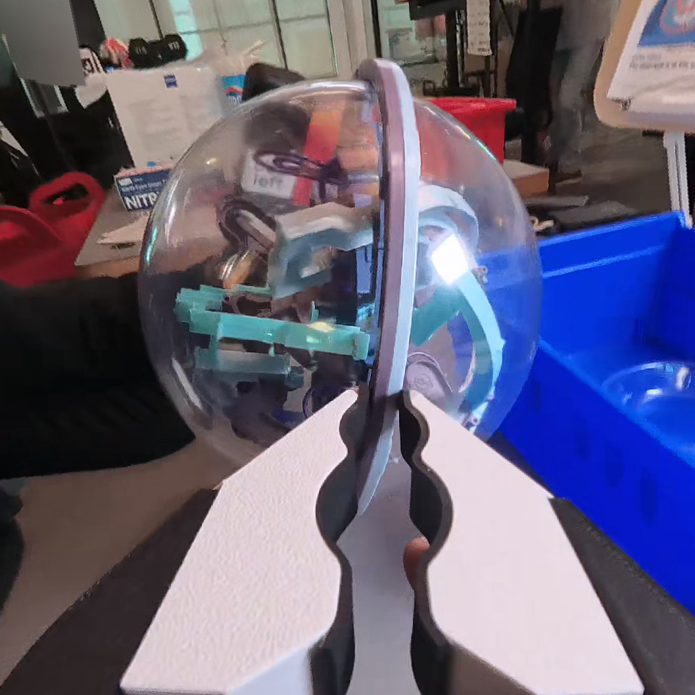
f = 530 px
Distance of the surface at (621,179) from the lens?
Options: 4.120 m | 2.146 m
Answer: 4.120 m
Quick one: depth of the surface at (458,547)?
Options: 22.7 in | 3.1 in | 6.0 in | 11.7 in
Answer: 3.1 in
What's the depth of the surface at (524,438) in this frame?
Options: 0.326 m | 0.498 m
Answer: 0.326 m
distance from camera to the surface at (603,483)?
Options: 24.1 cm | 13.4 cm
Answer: 24.1 cm
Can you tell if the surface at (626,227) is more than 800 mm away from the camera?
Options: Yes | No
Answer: No
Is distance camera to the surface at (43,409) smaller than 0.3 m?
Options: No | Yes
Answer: No
